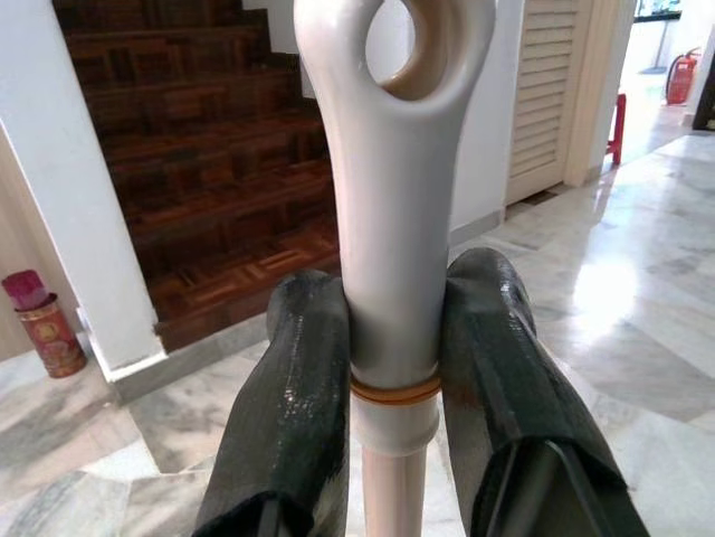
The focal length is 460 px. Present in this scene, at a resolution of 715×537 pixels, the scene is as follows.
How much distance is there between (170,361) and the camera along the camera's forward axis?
1191mm

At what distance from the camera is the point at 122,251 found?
1017 mm

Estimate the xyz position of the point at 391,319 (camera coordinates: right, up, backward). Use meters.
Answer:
(0.005, -0.010, -0.083)

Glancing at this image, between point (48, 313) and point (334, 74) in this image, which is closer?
point (334, 74)

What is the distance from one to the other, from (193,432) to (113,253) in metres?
0.450

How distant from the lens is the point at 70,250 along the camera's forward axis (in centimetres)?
95.8

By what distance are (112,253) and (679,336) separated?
1.481 meters

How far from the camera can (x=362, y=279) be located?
0.081m

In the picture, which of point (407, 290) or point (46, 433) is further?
point (46, 433)

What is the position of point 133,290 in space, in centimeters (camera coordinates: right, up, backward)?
(-53.6, -5.7, -106.8)

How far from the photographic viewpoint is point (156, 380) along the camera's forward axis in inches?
46.65

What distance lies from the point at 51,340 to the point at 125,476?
469 mm

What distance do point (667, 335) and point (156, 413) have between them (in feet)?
4.544

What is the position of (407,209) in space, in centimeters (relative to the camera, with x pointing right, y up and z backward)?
(0.8, 0.9, -7.6)

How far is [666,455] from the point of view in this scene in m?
0.937

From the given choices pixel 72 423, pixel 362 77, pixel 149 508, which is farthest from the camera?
pixel 72 423

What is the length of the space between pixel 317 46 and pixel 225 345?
4.270ft

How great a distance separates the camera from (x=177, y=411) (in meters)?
1.128

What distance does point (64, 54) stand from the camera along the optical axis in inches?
33.90

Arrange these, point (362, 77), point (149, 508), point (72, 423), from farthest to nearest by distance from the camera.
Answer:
1. point (72, 423)
2. point (149, 508)
3. point (362, 77)

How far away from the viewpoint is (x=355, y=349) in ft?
0.297

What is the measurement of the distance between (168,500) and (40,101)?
81.5 cm
